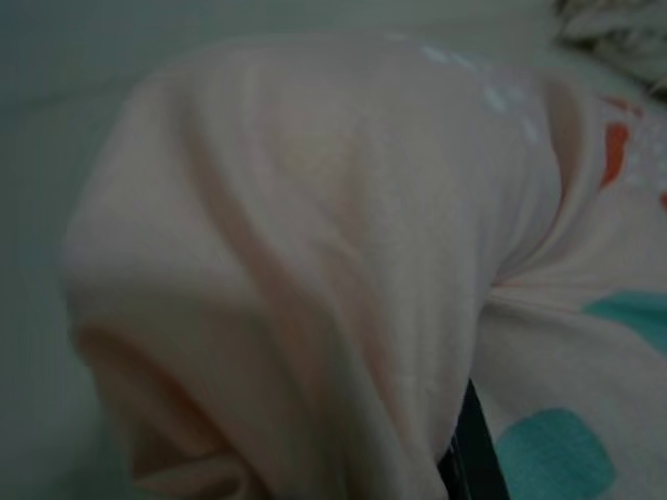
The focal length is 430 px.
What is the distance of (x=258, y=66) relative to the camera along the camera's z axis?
0.261 ft

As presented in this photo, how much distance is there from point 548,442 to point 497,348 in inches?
0.84

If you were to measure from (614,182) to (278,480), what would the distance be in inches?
5.07

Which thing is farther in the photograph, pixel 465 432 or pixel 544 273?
pixel 544 273

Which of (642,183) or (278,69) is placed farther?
(642,183)

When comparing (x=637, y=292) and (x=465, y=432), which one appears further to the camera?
(x=637, y=292)

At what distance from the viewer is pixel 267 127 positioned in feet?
0.241

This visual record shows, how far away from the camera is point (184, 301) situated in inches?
2.67

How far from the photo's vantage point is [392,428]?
0.060 meters

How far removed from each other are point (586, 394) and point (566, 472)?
17 millimetres

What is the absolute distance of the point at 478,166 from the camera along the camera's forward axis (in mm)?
83

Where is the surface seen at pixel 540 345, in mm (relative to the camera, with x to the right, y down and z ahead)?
(47, 22, 97)

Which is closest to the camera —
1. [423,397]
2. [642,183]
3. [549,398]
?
[423,397]

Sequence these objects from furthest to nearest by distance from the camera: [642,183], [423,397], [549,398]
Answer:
[642,183] → [549,398] → [423,397]

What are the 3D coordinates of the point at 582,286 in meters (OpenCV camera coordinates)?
(0.062, 0.010, 0.107)

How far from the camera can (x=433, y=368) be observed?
6.3cm

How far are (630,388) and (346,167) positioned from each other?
0.257ft

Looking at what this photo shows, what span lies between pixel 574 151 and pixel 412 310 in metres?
0.093

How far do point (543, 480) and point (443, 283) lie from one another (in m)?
0.051

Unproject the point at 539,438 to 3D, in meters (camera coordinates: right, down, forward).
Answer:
(0.042, 0.040, 0.089)

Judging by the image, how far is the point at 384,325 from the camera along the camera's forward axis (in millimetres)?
62

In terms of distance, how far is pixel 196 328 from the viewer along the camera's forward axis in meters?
0.068

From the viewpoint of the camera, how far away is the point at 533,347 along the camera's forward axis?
97mm
